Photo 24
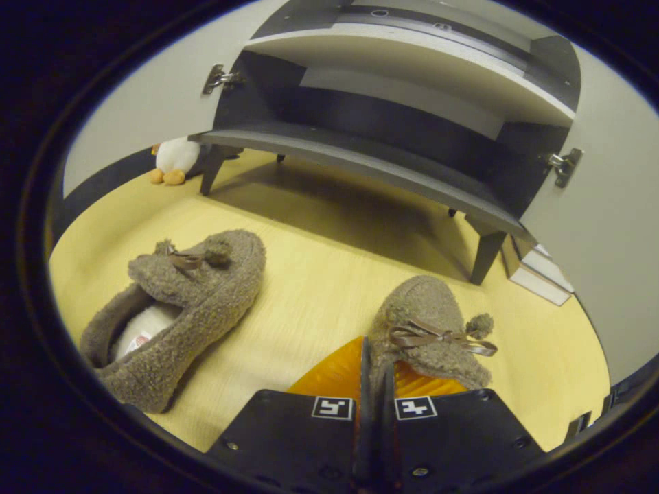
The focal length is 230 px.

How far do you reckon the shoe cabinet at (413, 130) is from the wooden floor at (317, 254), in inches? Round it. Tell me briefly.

That's roughly 15 in.

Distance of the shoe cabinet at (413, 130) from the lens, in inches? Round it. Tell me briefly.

About 16 in.

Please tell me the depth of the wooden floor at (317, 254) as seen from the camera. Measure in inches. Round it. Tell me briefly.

Depth: 10 in.

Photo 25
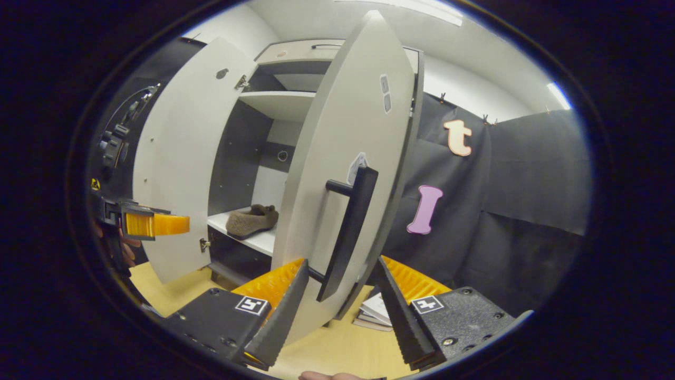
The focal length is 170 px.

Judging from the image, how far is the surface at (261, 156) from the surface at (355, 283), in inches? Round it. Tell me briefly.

I get 26 in.

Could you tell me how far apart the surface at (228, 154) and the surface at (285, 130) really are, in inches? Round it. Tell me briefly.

Roughly 11 in in a straight line.

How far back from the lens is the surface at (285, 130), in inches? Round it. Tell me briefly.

Close to 25 in.

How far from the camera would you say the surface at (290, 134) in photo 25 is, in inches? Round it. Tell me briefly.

25 in.

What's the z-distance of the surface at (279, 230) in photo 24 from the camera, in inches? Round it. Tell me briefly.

11 in or so.

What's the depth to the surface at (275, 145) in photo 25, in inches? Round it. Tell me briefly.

26 in or so.

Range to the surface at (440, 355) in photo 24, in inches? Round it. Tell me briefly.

Its depth is about 3 in.

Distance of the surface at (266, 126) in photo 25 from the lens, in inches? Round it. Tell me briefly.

Roughly 24 in.

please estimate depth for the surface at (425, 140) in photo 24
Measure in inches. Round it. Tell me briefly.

Maybe 16 in.

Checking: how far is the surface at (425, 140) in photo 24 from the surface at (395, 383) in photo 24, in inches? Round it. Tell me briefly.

About 20 in apart.

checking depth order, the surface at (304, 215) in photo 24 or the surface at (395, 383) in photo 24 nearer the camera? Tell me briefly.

The closer one is the surface at (395, 383) in photo 24.

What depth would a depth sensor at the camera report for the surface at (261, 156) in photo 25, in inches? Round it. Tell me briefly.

About 26 in.

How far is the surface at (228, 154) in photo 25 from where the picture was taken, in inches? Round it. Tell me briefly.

Estimated at 18 in.

